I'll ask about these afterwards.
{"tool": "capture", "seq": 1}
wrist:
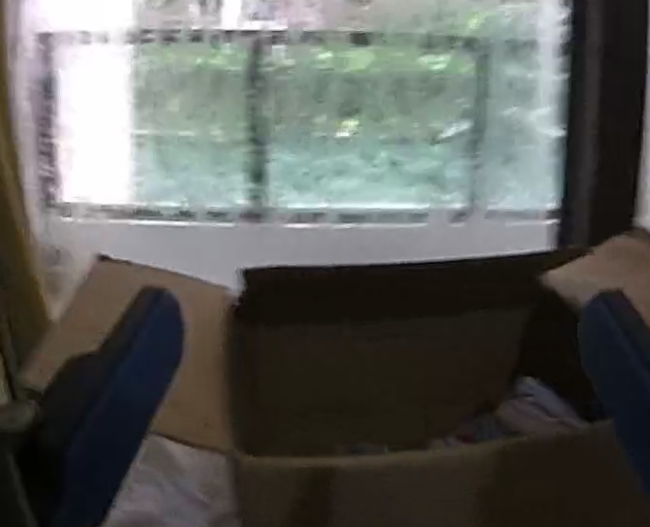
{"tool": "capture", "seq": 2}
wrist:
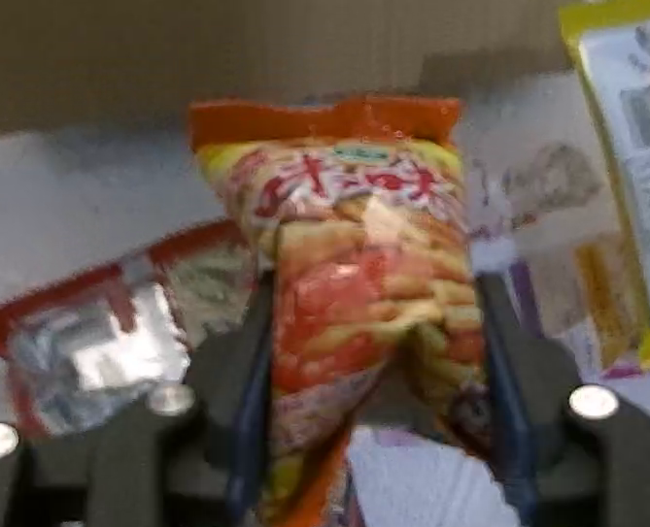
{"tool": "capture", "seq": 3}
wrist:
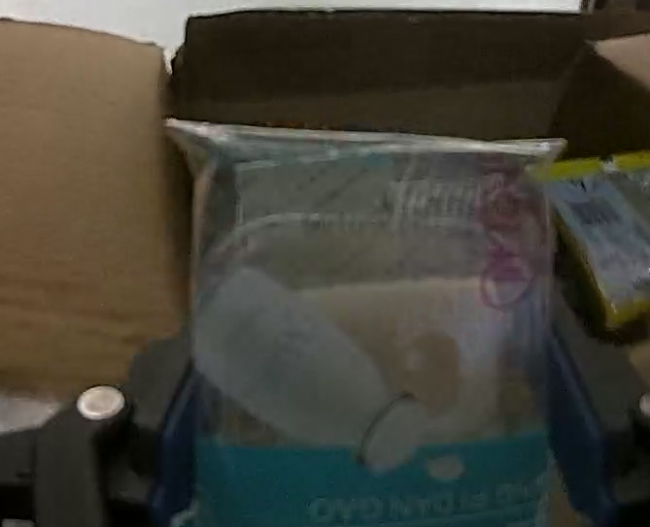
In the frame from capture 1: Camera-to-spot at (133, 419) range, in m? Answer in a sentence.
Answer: I'd estimate 0.095 m.
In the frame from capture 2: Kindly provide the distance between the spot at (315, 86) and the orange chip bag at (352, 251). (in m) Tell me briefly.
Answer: Best guess: 0.144 m.
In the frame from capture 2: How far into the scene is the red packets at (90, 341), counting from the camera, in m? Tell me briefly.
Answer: About 0.157 m from the camera.
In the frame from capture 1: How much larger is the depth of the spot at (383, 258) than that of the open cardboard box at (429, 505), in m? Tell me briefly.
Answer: Around 0.319 m deeper.
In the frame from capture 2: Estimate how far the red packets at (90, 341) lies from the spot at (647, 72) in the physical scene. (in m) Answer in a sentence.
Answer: The distance is about 0.174 m.
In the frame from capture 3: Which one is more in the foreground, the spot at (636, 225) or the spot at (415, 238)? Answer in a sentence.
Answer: The nearer one is the spot at (415, 238).
